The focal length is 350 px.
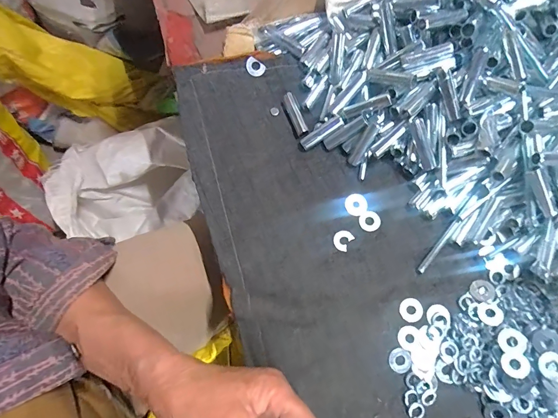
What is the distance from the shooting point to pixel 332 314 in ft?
0.951

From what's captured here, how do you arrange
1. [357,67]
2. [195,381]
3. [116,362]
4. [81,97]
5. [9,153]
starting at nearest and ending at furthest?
[195,381] < [116,362] < [357,67] < [9,153] < [81,97]

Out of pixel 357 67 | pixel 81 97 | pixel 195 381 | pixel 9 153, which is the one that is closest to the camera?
pixel 195 381

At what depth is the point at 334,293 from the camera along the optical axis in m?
0.294

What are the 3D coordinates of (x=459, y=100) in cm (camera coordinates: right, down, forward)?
(15.4, -9.3, 29.1)

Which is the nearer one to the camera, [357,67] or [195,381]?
[195,381]

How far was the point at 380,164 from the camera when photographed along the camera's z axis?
32.1 cm

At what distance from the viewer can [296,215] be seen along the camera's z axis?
1.033ft

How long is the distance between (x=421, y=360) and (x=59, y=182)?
0.715 metres

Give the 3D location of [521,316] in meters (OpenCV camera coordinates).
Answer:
(0.194, 0.086, 0.268)

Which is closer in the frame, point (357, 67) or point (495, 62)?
point (495, 62)

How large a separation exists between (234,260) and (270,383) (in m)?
0.102

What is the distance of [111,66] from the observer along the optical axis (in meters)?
0.808

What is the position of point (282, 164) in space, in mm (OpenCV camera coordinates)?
(4, -42, 329)

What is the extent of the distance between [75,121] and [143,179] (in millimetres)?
259

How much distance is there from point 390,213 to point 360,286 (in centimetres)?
7.1

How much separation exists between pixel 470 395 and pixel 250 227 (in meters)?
0.223

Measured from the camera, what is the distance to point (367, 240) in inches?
12.02

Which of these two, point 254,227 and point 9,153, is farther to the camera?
point 9,153

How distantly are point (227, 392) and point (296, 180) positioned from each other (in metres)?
0.180

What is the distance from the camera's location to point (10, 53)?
2.223 ft

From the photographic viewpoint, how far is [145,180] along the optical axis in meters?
0.764

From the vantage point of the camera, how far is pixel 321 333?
288 millimetres
